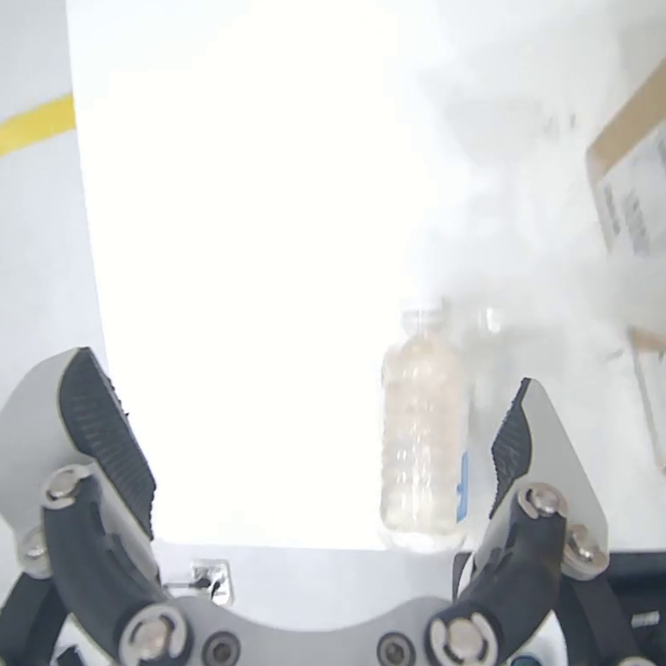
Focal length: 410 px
Quick one: is the bottle under 11 cm wide?

yes

The bottle: how long? Answer in a sentence.

Measured along its longest side, the bottle is about 20.5 cm.

